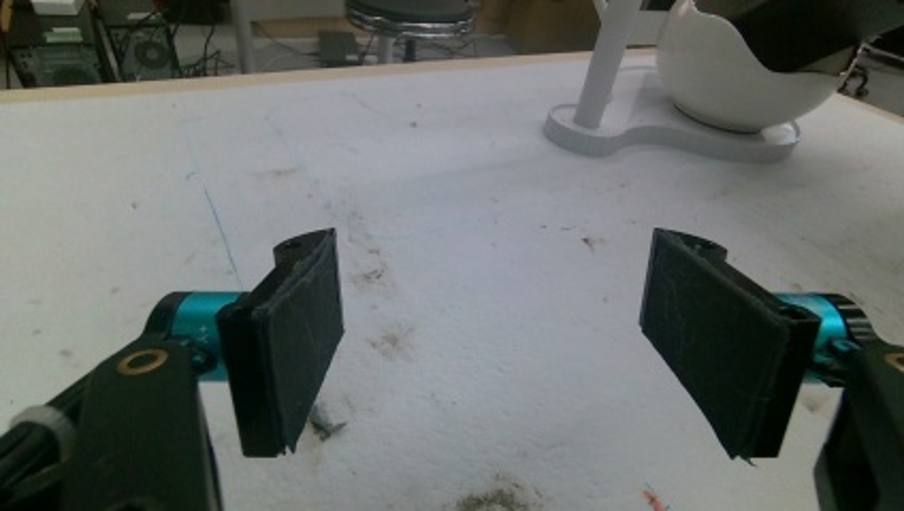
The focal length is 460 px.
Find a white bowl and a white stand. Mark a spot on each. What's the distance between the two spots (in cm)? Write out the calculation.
White bowl: at (743, 99), depth: about 33.6 cm
White stand: at (644, 122), depth: about 36.0 cm
Difference across the image: about 6.3 cm
Depth difference = 36.0 - 33.6 = 2.4 cm
Distance = sqrt(difference across the image^2 + depth difference^2) = sqrt(6.3^2 + 2.4^2) = 6.7 cm
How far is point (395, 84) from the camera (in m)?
0.389
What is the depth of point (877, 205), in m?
0.335
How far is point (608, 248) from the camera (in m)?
0.252
